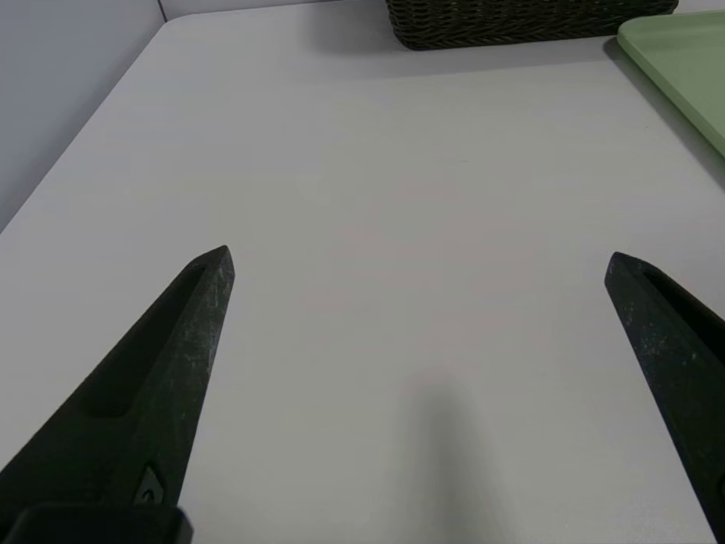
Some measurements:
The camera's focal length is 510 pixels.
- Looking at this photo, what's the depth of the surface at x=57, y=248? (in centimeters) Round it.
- 29cm
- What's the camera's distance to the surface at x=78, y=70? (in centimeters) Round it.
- 42cm
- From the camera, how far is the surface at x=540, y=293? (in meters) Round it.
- 0.23m
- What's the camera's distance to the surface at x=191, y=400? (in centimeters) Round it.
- 10cm
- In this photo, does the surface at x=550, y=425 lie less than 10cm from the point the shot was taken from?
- No
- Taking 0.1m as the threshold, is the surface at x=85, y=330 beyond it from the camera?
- Yes
